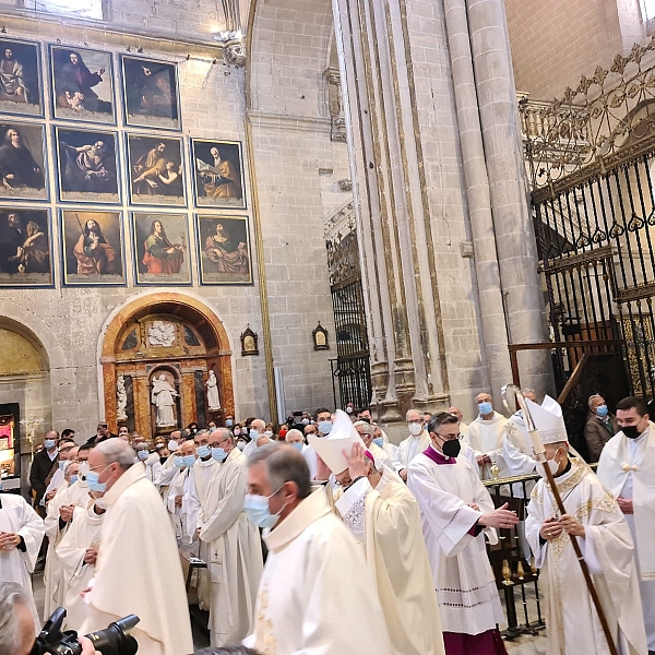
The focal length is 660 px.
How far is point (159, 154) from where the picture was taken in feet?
55.3

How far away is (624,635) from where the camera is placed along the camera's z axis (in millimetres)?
3607

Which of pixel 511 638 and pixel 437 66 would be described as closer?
pixel 511 638

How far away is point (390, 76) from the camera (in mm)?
10508

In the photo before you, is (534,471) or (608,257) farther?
(608,257)

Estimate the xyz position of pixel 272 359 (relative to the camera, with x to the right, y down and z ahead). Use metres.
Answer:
(-1.42, 0.83, 16.92)

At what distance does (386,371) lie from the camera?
10.4m

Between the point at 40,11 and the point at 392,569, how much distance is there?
16.9m

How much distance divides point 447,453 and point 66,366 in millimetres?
12387

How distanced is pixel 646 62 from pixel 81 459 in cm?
1524

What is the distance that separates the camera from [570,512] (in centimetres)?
375

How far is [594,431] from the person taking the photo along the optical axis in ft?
25.9

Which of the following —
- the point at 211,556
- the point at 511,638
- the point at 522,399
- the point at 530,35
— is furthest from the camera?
the point at 530,35

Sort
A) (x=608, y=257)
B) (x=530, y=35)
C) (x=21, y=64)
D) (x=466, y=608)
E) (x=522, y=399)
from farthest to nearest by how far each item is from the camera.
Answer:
(x=530, y=35), (x=21, y=64), (x=608, y=257), (x=466, y=608), (x=522, y=399)

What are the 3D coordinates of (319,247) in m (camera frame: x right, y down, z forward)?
(-0.23, -2.22, 18.12)

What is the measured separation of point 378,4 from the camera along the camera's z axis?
10680 mm

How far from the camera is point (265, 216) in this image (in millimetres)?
17656

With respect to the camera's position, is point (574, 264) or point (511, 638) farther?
point (574, 264)

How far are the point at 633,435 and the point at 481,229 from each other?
5.96 m

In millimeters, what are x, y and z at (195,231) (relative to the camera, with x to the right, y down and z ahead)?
(-3403, -2471, 16953)

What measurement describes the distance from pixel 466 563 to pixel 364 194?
7.49 meters

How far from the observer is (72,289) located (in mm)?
15273

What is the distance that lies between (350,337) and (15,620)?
1556 cm
